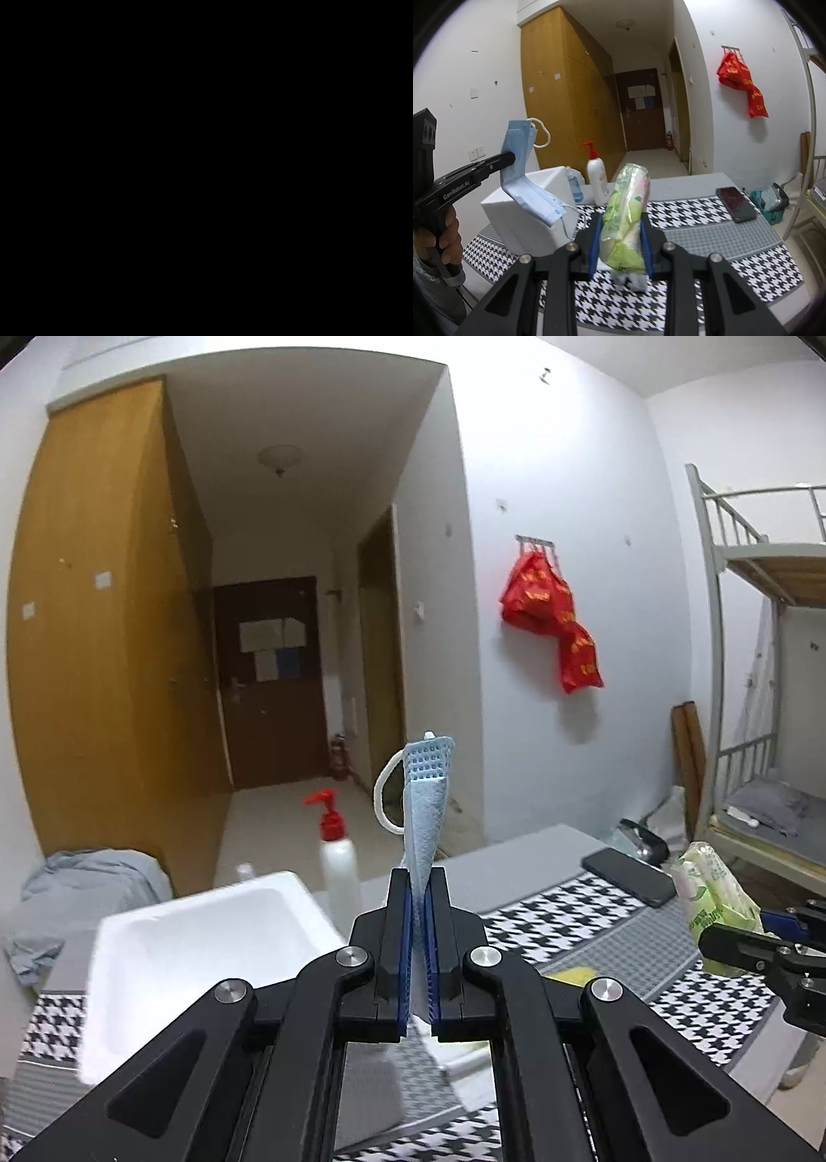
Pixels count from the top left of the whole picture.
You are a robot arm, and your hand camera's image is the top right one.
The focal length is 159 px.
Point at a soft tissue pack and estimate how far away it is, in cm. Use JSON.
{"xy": [627, 214], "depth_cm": 10.4}
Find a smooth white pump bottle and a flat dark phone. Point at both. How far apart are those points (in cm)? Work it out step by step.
Smooth white pump bottle: pixel (597, 181), depth ≈ 46.2 cm
Flat dark phone: pixel (735, 204), depth ≈ 34.3 cm
Gap across the image ≈ 39.0 cm
Depth gap = 46.2 - 34.3 = 11.9 cm
Total distance = sqrt(gap across the image^2 + depth gap^2) = sqrt(39.0^2 + 11.9^2) = 40.8 cm
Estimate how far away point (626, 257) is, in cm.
8.2
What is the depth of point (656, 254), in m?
0.071
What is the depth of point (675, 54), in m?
1.785
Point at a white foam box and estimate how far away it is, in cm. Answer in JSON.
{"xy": [520, 228], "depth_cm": 26.8}
